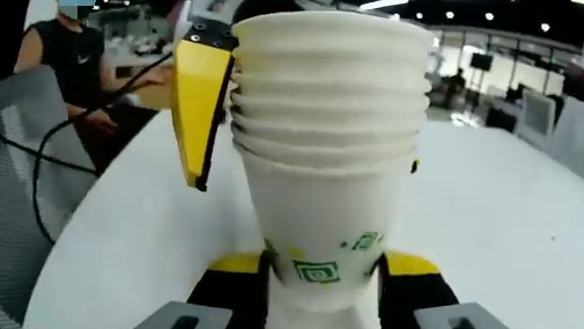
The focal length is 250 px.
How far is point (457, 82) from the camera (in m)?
4.875
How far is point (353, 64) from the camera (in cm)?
5.8
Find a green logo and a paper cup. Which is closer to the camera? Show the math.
Green logo: at (317, 272), depth: about 8.9 cm
Paper cup: at (310, 156), depth: about 6.7 cm
Compare the depths: 6.7 < 8.9
Closer to the camera: paper cup
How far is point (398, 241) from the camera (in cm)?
22.4
